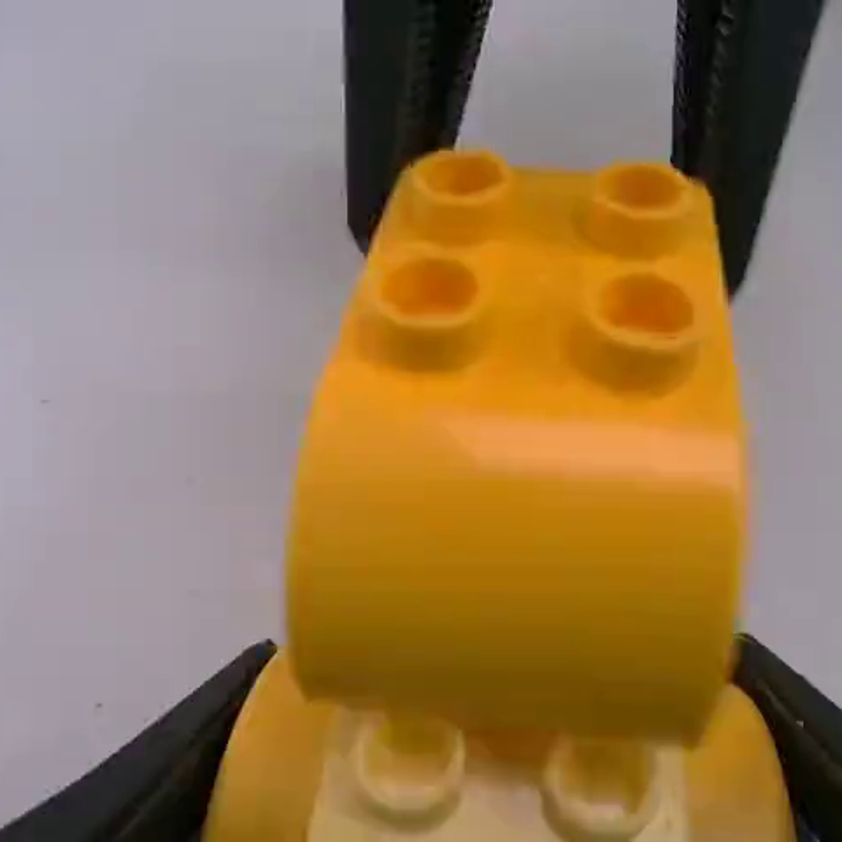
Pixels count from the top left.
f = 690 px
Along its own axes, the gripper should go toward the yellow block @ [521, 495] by 0.1 centimetres to the right and 4.7 centimetres up.
